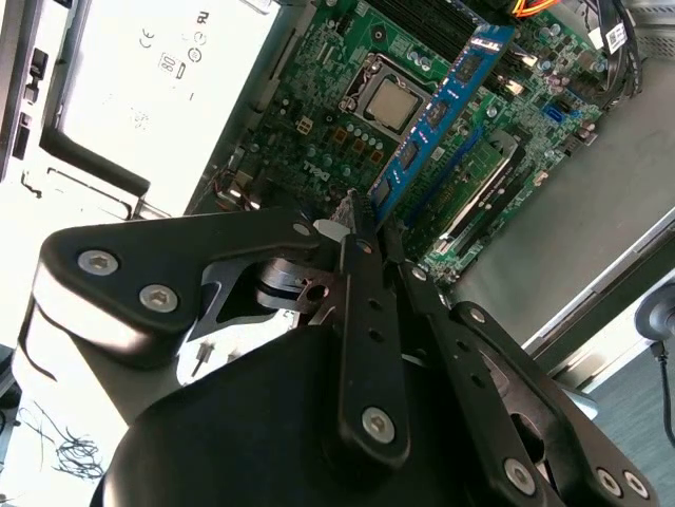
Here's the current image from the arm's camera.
Which is closer to the camera if you compare the ram at (443, 105) and the motherboard at (316, 117)? Use a full sentence. -> Weighing the ram at (443, 105) against the motherboard at (316, 117) for camera distance, the nearer is the ram.
From the camera, how far is point (115, 123)? (in m) Use a full sentence. -> In this image, the depth of point (115, 123) is roughly 0.217 m.
Tell me the distance from the viewpoint to point (393, 349). (in m) Answer in a sentence. -> The distance from the camera to point (393, 349) comes out to 0.086 m.
Please report the distance between the lens and point (307, 196). (in m) Tell me briefly. -> The z-distance from the camera to point (307, 196) is 0.390 m.
please estimate depth for point (37, 120)
(in m) Use a full sentence. -> Seen from the camera, point (37, 120) lies at a depth of 0.208 m.
How far off is point (193, 484) from whoever took this picture? (in m) Tell me briefly. -> The distance between the lens and point (193, 484) is 0.053 m.
Can you see whether point (74, 43) or point (419, 348) is farther from the camera? Use a full sentence. -> Of the two, point (74, 43) and point (419, 348), the farther is point (74, 43).
